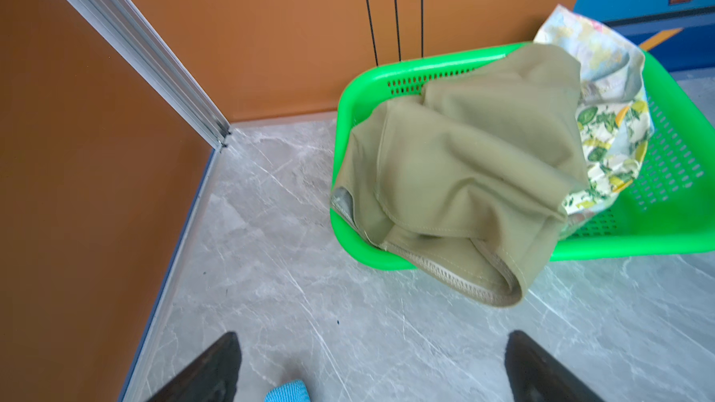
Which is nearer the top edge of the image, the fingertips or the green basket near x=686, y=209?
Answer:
The green basket near x=686, y=209 is nearer the top of the image than the fingertips.
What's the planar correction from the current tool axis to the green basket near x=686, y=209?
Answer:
You'd move 12.1 in to the right and 1.7 in down.
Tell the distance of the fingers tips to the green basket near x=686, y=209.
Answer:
About 13.8 in from the green basket.
